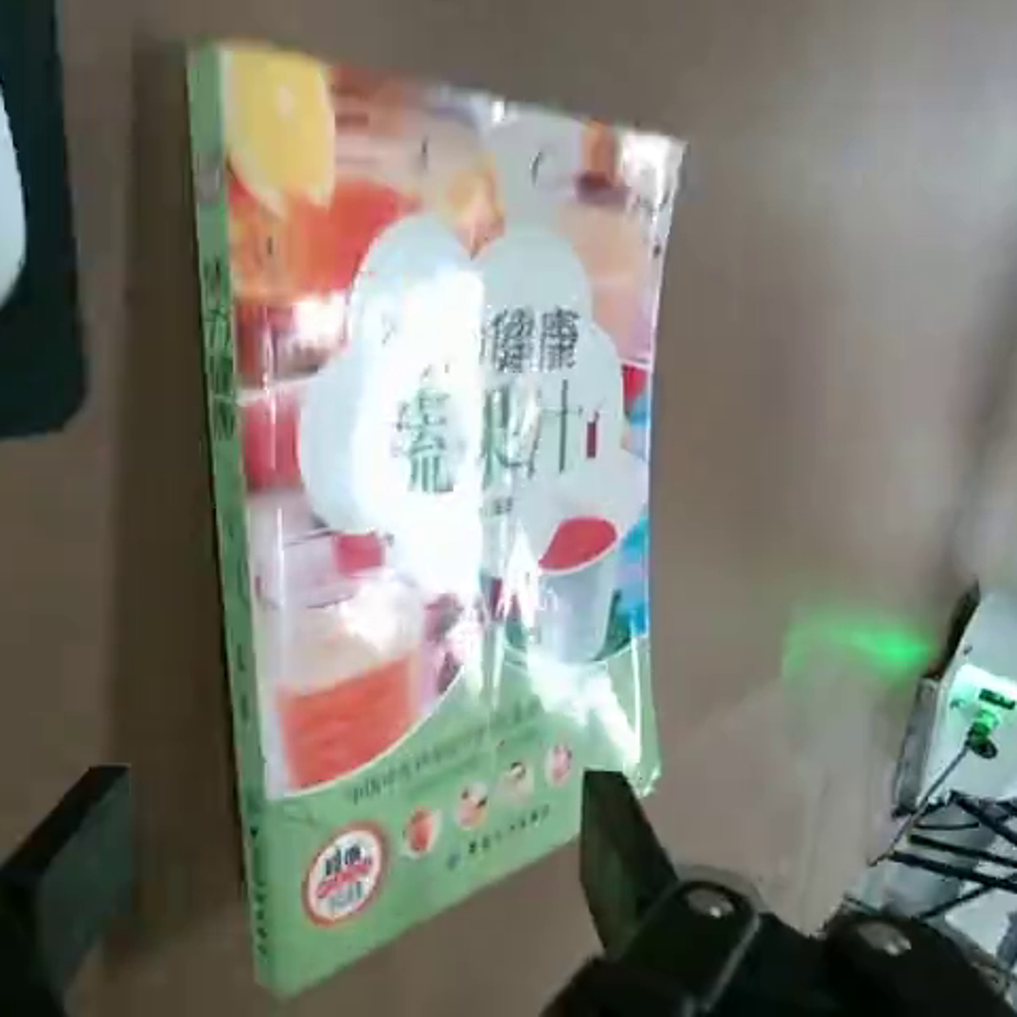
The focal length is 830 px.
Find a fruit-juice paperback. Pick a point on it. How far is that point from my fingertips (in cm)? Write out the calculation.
Where the fingertips would meet: at (362, 787), depth ≈ 15.6 cm
Fruit-juice paperback: at (433, 259), depth ≈ 22.3 cm
Forward = object depth − fingertip depth = 22.3 − 15.6 = 6.7 cm
Right of the fingertips ≈ 1.6 cm
Down from the fingertips ≈ -12.1 cm
Straight-line distance = √(forward² + right² + down²) = √(6.7² + 1.6² + (-12.1)²) = 13.9 cm
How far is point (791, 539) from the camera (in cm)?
45.7
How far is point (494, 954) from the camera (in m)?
0.356
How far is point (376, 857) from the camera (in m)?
0.237
